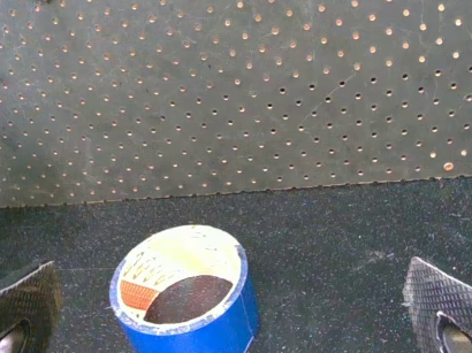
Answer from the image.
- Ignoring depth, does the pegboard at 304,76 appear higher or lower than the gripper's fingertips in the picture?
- Higher.
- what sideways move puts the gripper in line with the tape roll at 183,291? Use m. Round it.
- Left 0.04 m.
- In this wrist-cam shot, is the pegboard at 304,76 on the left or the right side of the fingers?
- Right.
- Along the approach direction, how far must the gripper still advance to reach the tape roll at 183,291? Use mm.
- 129 mm.
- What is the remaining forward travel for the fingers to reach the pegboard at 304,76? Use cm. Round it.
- 24 cm.
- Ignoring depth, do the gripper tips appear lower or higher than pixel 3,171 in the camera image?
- Lower.
